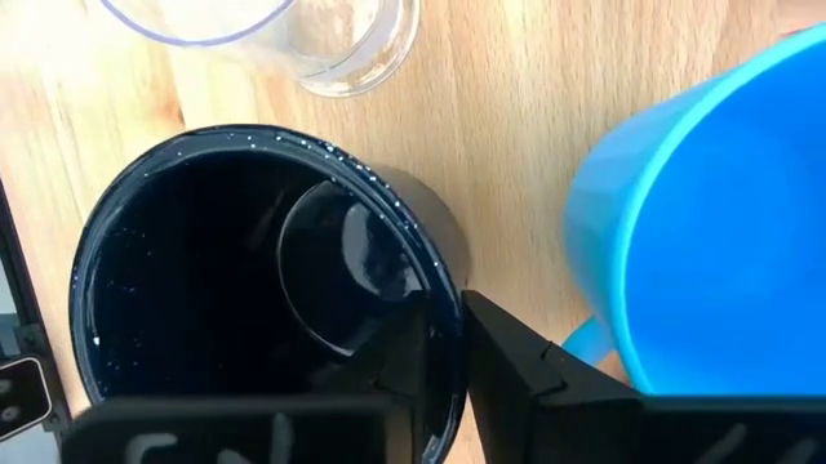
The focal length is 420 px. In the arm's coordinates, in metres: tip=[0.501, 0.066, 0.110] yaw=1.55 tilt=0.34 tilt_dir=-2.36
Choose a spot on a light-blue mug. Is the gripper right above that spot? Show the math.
Light-blue mug: pixel (697, 219)
Where the gripper would land: (480, 246)
Error right in the picture ≈ 0.080 m
Error up in the picture ≈ 0.020 m
Picture right, in the arm's axes = (cos(yaw), sin(yaw)) = (cos(1.55), sin(1.55)) = (0.021, 1.000)
Picture up, in the arm's axes = (-sin(yaw), cos(yaw)) = (-1.000, 0.021)
Move = error right × picture right + error up × picture up = 0.080 × (0.021, 1.000) + 0.020 × (-1.000, 0.021) = (-0.018, 0.080) m
Target = tip + move = (0.501, 0.066) + (-0.018, 0.080) = (0.483, 0.146) m
Length of the move = √((-0.018)² + 0.080²) = 0.082 m
Lined up (within 0.02 m)? 0.082 ≥ 0.02, so no
